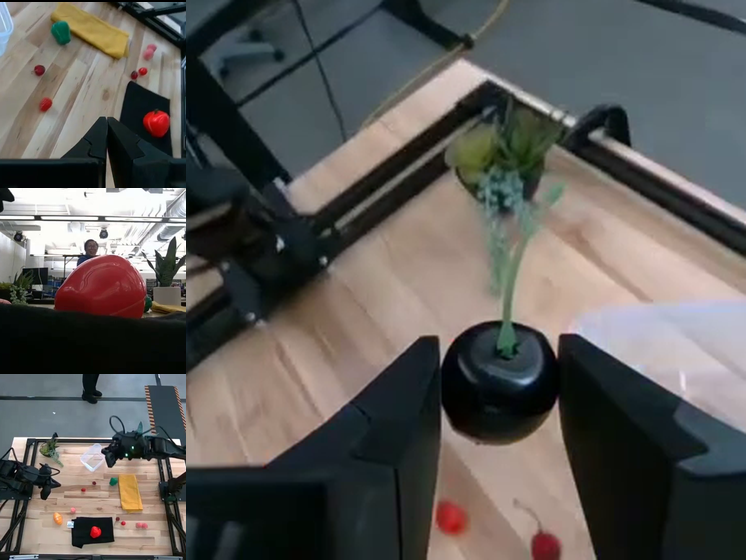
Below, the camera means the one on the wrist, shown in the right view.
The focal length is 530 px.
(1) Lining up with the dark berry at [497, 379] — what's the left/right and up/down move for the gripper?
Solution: 0.2 cm to the left / 0.1 cm down
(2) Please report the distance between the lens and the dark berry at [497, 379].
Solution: 10.3 cm
